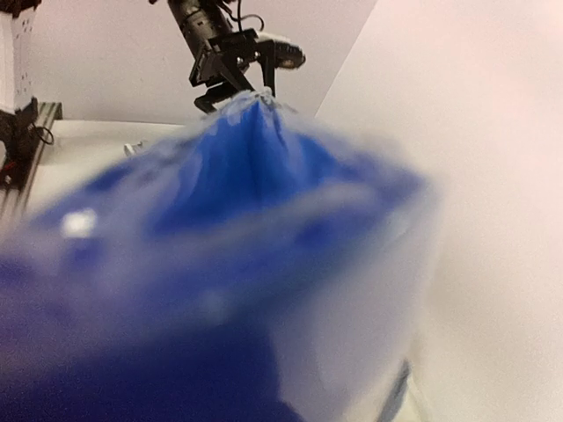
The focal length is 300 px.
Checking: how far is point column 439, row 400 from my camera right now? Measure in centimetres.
Roughly 50.1 cm

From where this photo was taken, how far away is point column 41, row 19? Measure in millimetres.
Roughly 438 mm

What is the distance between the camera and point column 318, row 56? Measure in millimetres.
Roughly 764 mm

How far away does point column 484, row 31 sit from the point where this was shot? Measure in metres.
Roughly 0.396 m

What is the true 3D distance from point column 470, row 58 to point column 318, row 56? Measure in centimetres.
Roughly 43.4 cm

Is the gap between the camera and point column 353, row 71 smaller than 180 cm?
Yes

